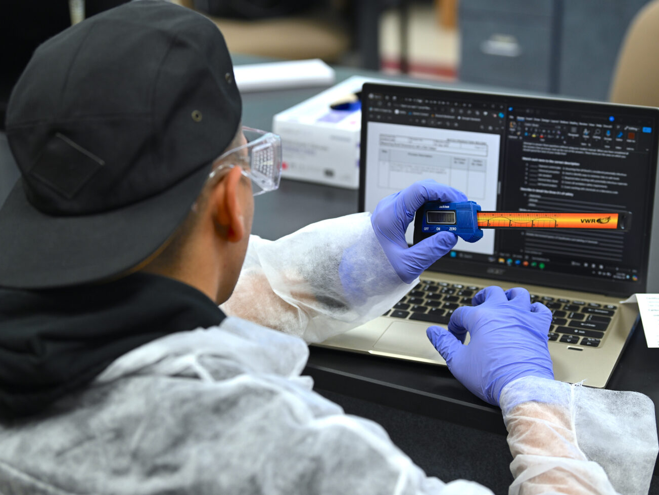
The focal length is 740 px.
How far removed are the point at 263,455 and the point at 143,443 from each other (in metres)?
0.09

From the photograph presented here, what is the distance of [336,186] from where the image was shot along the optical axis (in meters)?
1.45

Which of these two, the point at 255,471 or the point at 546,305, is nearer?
the point at 255,471

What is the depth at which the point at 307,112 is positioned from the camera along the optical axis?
1486mm

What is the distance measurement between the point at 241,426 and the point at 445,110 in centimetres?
68

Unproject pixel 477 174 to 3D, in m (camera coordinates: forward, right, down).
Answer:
(1.08, 0.22, -0.11)

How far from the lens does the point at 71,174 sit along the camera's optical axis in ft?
1.95

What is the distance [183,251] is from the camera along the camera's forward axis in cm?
65

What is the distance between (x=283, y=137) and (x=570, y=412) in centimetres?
85

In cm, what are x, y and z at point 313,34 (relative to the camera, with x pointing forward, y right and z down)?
(305, -7, -88)

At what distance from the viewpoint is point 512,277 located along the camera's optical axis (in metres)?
1.08

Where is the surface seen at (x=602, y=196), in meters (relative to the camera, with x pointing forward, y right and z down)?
(1.01, 0.38, -0.07)

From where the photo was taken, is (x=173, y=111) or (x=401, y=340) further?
(x=401, y=340)

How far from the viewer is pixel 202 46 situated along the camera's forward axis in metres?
0.65

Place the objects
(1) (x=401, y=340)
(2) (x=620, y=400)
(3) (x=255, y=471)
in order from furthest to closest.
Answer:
1. (1) (x=401, y=340)
2. (2) (x=620, y=400)
3. (3) (x=255, y=471)

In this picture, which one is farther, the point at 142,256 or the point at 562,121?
the point at 562,121

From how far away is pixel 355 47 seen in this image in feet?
10.6

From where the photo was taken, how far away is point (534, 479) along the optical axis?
748mm

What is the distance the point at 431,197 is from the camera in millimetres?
938

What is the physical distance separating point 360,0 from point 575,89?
0.97 metres

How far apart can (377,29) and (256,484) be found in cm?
294

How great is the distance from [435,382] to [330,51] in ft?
7.94

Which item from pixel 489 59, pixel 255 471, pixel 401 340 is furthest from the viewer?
pixel 489 59
